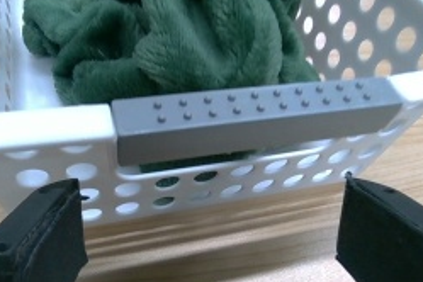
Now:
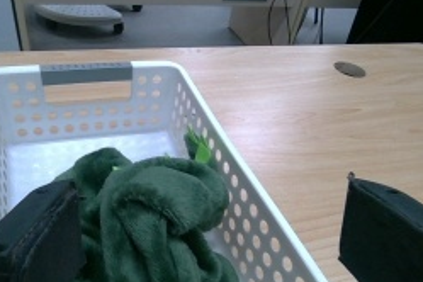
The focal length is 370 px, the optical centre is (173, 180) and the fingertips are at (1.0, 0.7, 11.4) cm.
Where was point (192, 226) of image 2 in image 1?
out of view
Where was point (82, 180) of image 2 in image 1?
out of view
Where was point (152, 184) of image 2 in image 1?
out of view
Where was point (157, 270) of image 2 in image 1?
[222, 3]
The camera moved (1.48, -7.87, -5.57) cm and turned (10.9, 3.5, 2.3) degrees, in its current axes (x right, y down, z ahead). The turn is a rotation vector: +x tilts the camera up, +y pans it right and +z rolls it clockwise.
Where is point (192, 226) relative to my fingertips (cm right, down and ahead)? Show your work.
Match in image 1: out of view, so can't triangulate
Depth ≈ 20.4 cm
Right of the camera = (x - centre x) × depth / focal length = (192 - 173) × 20.4 / 370 = 1.0 cm
Down from the camera = (y - centre y) × depth / focal length = (226 - 180) × 20.4 / 370 = 2.5 cm
From the fingertips = (right, down, depth) - fingertips = (1.0, 2.5, 20.4) - (1.0, 0.7, 11.4) = (0.0, 1.8, 9.0) cm
Is that point where the fingertips would close? no
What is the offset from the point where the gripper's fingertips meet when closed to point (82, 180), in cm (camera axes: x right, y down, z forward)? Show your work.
Match in image 1: out of view, so can't triangulate
Depth ≈ 26.3 cm
Right of the camera = (x - centre x) × depth / focal length = (82 - 173) × 26.3 / 370 = -6.5 cm
Down from the camera = (y - centre y) × depth / focal length = (180 - 180) × 26.3 / 370 = 0.0 cm
From the fingertips = (right, down, depth) - fingertips = (-6.5, 0.0, 26.3) - (1.0, 0.7, 11.4) = (-7.5, -0.7, 14.9) cm
Is that point where the fingertips would close? no
